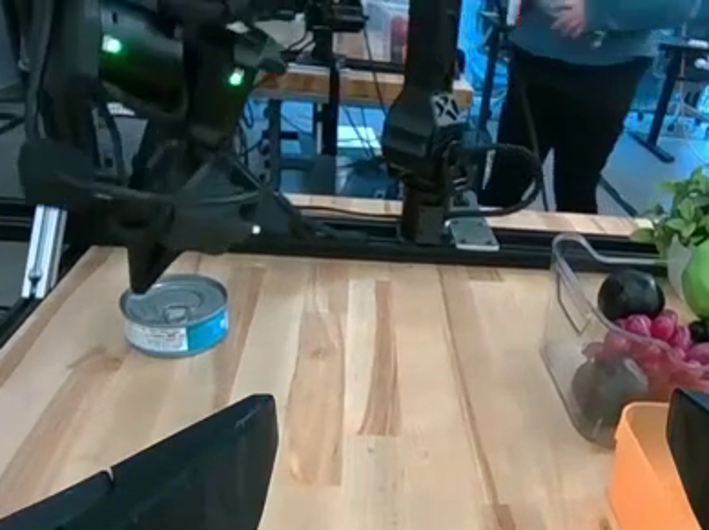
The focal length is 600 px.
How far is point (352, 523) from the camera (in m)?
0.37
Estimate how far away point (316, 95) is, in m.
1.54
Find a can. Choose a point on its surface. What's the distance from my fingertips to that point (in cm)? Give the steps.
Where the fingertips would meet: pixel (488, 424), depth: about 10.9 cm
Can: pixel (175, 314), depth: about 48.4 cm
Ahead = object depth - fingertip depth = 48.4 - 10.9 = 37.5 cm
Right of the fingertips: about -21.9 cm
Down from the fingertips: about -2.6 cm
Total distance = sqrt(ahead^2 + right^2 + down^2) = sqrt(37.5^2 + (-21.9)^2 + (-2.6)^2) = 43.5 cm
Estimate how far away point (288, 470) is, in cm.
39.6
